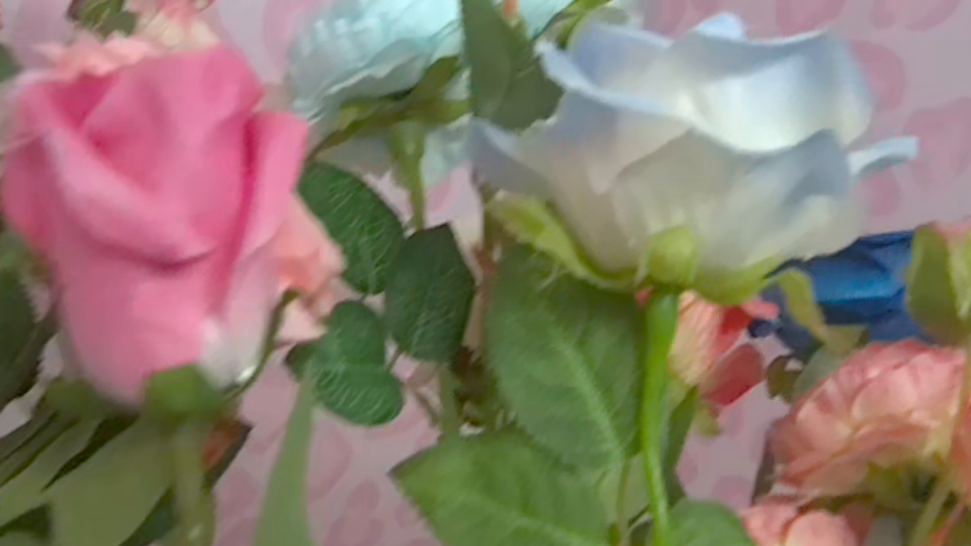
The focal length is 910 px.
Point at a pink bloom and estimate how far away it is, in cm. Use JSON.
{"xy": [150, 167], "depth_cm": 13.9}
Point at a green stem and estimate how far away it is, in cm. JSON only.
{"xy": [665, 302], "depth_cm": 21.3}
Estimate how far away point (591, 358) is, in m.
0.220
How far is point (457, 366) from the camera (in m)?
0.256
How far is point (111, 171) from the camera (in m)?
0.137
